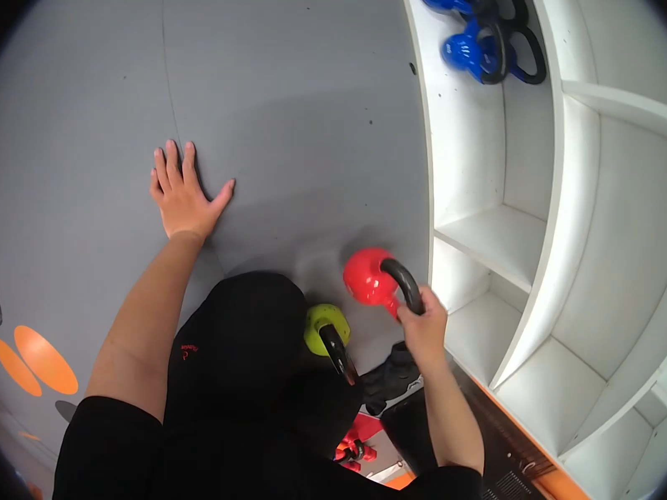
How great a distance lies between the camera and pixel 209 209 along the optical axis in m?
0.379

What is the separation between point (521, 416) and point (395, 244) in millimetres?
555

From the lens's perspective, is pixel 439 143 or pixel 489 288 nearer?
pixel 439 143

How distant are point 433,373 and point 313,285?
0.307m

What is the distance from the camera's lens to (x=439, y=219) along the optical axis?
584 mm

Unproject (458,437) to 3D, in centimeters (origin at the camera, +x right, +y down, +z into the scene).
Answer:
(19.3, 29.4, 28.4)

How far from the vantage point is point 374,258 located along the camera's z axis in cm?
45.3

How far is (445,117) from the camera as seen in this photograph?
48.1cm

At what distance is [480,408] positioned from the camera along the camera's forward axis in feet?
3.207

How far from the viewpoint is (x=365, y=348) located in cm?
74.1

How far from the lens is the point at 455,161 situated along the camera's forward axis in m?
0.542

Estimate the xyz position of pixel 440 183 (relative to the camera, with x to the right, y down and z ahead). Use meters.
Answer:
(0.247, -0.155, 0.546)

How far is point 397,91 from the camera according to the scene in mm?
439

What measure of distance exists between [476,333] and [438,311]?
1.690 ft

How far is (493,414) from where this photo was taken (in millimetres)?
927

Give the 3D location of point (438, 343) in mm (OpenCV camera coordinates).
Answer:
(162, 145, 356)

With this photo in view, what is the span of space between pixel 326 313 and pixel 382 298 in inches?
4.61

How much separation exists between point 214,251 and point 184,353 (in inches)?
7.92

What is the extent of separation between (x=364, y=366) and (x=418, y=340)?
1.462ft

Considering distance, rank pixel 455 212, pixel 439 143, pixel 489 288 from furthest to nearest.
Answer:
pixel 489 288
pixel 455 212
pixel 439 143

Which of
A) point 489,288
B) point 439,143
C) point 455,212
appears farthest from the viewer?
point 489,288
